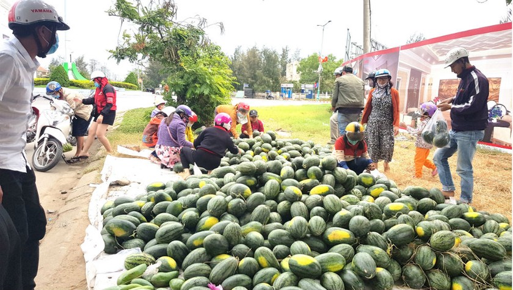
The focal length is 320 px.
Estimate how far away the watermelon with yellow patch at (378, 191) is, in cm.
369.1
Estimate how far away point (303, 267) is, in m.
2.393
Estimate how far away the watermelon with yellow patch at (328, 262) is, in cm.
248.0
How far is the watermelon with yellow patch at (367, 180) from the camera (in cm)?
384.2
